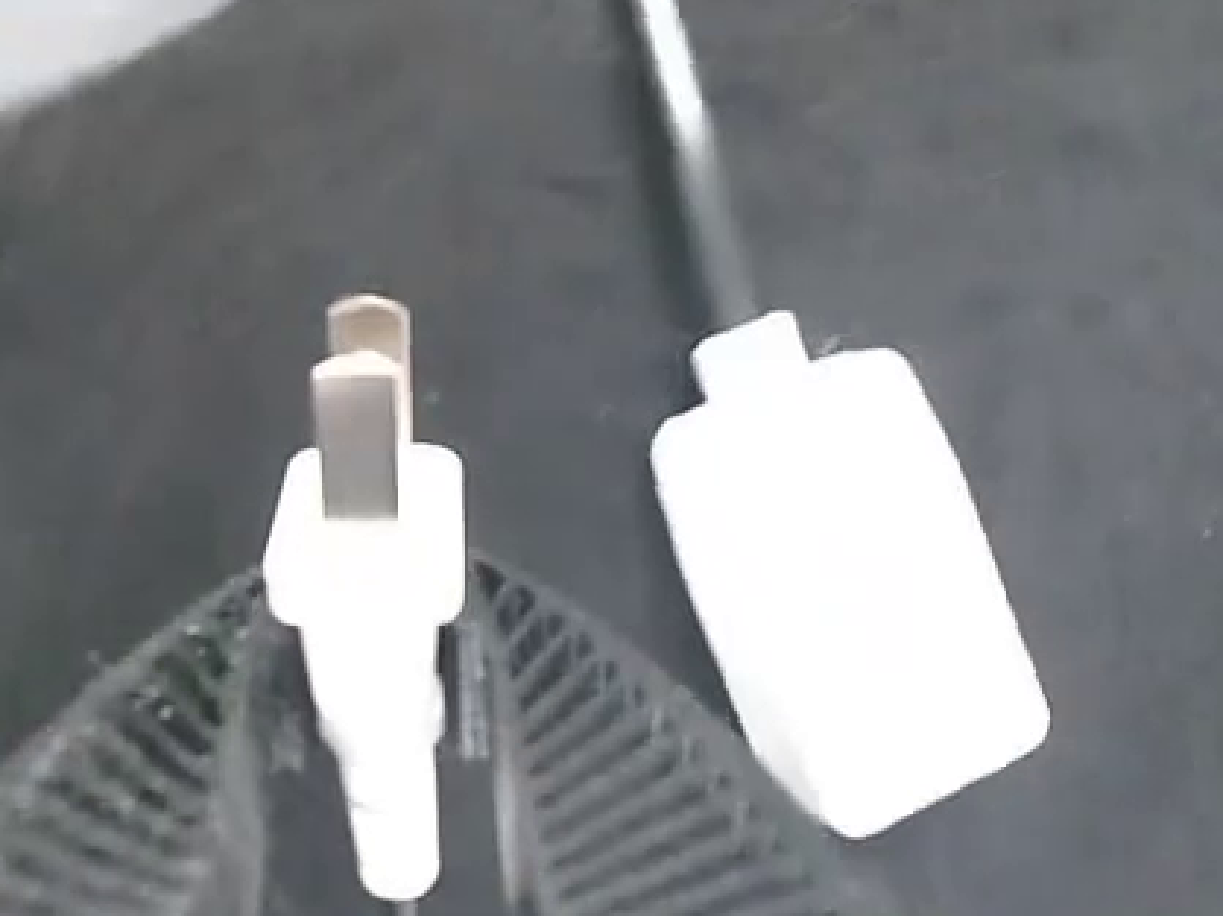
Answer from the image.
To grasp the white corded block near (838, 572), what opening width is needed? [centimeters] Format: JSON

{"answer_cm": 3.3}

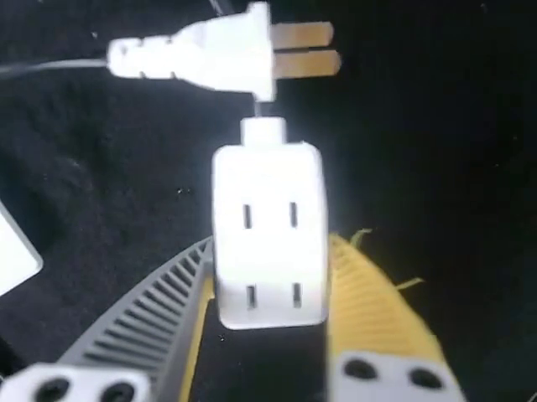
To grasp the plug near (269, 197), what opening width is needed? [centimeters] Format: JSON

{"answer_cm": 3.3}

